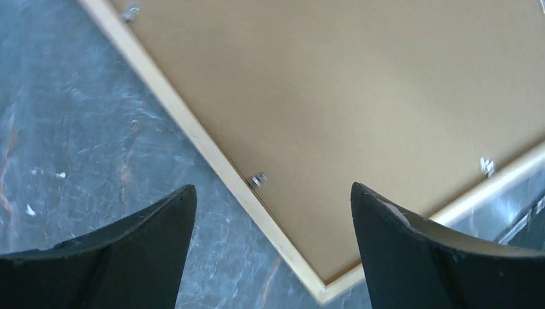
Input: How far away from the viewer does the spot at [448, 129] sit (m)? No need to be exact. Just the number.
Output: 0.26
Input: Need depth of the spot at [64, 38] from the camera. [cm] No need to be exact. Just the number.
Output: 23
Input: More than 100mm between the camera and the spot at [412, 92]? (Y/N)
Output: Y
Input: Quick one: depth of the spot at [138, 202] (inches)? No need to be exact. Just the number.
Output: 10
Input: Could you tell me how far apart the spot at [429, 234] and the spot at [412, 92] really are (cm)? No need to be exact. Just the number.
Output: 20
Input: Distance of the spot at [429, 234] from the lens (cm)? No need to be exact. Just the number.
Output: 8
